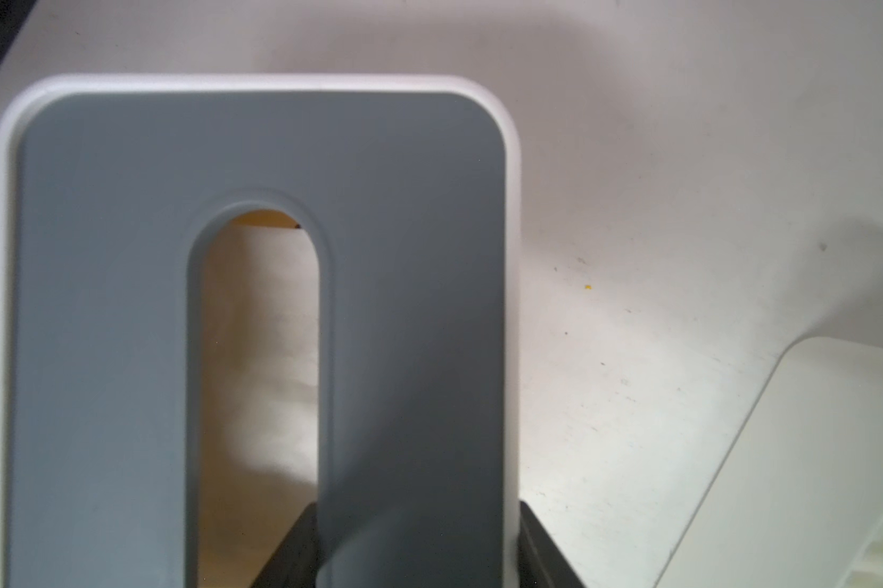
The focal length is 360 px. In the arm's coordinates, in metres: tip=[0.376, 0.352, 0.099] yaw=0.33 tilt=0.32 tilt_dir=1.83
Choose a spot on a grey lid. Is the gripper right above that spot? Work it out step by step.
Grey lid: pixel (256, 144)
Going straight down, the gripper lands at: (414, 520)
Error right in the image ≈ -0.035 m
Error up in the image ≈ 0.088 m
Image right, in the arm's axes = (cos(yaw), sin(yaw)) = (cos(0.33), sin(0.33)) = (0.946, 0.324)
Image up, in the arm's axes = (-sin(yaw), cos(yaw)) = (-0.324, 0.946)
Move = error right × image right + error up × image up = -0.035 × (0.946, 0.324) + 0.088 × (-0.324, 0.946) = (-0.062, 0.072) m
Goal = tip + move = (0.376, 0.352) + (-0.062, 0.072) = (0.314, 0.424) m
Distance to move = √((-0.062)² + 0.072²) = 0.095 m
Lined up (within 0.02 m)? 0.095 ≥ 0.02, so no
